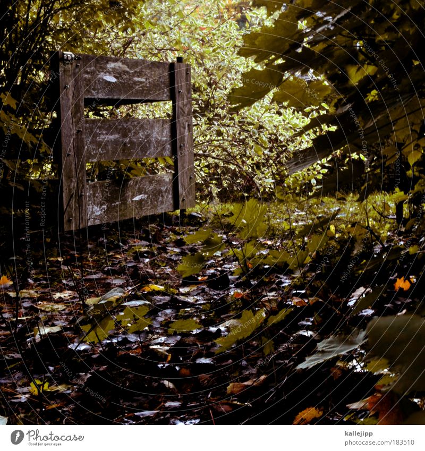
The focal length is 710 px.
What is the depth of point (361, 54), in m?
1.391
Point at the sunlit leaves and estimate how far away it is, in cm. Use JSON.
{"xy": [333, 349], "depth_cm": 125.0}
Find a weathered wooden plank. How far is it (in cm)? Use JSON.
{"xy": [71, 144], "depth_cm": 370.2}
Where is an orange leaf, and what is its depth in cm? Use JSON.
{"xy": [307, 415], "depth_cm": 158.1}
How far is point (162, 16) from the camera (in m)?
4.641
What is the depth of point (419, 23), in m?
1.231
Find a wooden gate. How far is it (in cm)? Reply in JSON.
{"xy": [122, 138], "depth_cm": 395.7}
